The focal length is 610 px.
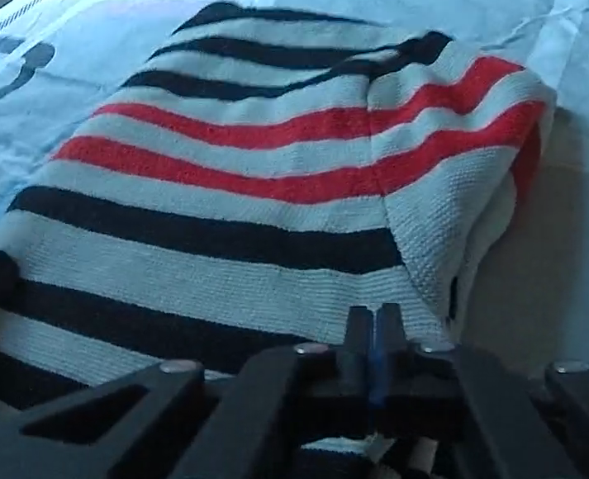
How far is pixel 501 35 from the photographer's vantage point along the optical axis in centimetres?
34.4

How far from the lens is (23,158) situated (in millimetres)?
392

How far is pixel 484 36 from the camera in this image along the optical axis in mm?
348

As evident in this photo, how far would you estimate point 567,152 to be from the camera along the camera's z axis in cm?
26.7

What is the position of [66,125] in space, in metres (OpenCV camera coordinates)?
(-0.159, -0.075, 0.404)

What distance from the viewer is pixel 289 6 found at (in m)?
0.442

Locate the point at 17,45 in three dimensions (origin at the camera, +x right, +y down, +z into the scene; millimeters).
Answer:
(-280, -182, 552)

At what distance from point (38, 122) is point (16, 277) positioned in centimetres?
23.2

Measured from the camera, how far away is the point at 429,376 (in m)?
0.100

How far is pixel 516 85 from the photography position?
259 mm

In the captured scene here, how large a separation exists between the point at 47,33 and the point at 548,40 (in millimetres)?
455

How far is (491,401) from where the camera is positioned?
8.2 cm

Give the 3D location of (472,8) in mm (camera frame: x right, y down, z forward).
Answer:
(114, -150, 374)

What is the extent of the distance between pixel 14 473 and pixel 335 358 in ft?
0.186

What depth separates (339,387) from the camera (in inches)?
3.86
